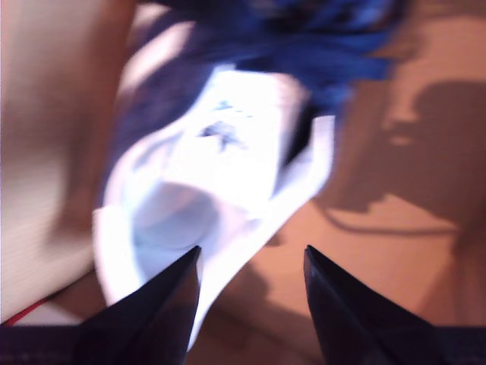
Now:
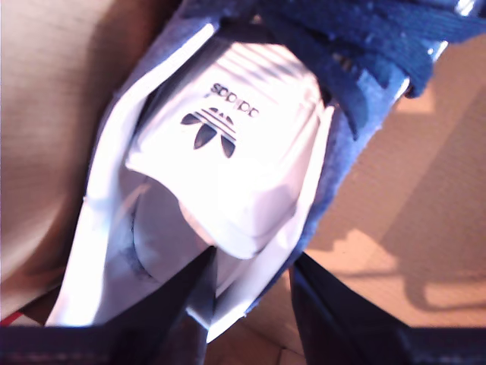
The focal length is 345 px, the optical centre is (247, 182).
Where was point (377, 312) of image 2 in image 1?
on the gripper
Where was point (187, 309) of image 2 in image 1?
on the gripper
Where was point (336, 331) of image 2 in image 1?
on the gripper
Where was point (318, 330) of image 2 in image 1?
on the gripper
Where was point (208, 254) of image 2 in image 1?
on the gripper
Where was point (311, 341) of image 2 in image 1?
on the gripper
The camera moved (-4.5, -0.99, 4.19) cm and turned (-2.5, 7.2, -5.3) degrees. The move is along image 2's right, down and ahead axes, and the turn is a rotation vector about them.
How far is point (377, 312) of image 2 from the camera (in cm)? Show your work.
Match in image 1: it moves with the camera, so can't triangulate
Estimated depth ≈ 8.5 cm
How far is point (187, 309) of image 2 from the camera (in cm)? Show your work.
Match in image 1: it moves with the camera, so can't triangulate
Estimated depth ≈ 9.0 cm
